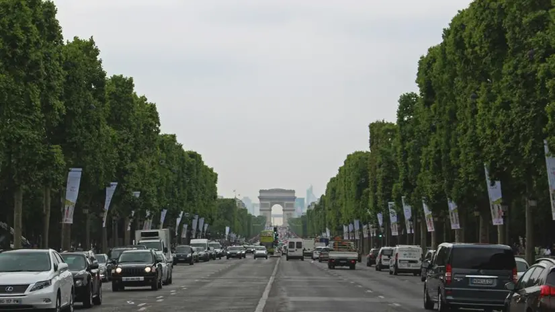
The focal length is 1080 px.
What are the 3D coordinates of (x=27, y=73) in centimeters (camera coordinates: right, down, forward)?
(-1073, -353, 4625)

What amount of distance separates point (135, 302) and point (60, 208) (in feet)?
132

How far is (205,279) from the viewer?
55781 millimetres

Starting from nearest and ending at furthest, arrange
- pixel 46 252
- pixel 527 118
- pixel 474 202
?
pixel 46 252, pixel 527 118, pixel 474 202

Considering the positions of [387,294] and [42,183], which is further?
[42,183]

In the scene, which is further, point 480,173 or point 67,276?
point 480,173

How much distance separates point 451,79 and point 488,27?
15.3 m

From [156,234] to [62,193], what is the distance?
38.4 feet

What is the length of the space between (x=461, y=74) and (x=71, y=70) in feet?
68.3

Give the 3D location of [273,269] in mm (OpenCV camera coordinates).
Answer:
(-313, 8111, 77250)

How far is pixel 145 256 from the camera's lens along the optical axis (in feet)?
138

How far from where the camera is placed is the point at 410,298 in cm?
3578

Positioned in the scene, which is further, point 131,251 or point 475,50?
point 475,50

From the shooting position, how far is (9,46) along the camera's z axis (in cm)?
4400

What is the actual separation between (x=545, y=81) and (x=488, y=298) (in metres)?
11.8

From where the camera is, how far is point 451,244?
89.0 ft

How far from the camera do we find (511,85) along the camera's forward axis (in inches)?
1633

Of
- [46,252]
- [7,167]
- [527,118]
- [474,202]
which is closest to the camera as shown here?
[46,252]

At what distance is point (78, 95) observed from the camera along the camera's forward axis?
190 feet

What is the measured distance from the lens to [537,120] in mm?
38562

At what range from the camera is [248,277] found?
58344 millimetres

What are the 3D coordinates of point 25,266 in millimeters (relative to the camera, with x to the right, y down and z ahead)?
(-5860, 2567, 25047)

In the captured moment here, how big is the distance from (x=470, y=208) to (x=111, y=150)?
2404 cm
